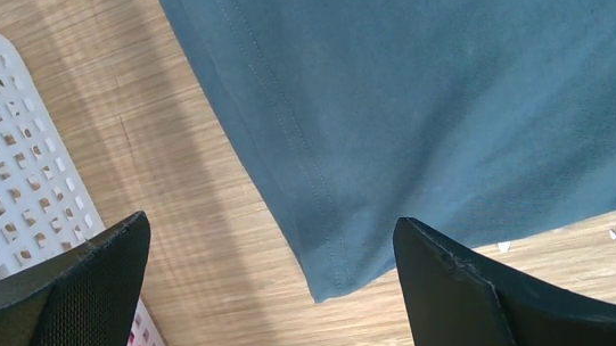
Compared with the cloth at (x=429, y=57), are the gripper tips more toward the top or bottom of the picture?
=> Bottom
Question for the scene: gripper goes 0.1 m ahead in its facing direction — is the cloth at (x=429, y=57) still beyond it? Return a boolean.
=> False
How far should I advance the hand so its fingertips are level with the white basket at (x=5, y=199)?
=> 0.018 m
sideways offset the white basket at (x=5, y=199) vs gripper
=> 0.103 m left
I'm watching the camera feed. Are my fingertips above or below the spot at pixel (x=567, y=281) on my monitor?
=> Above
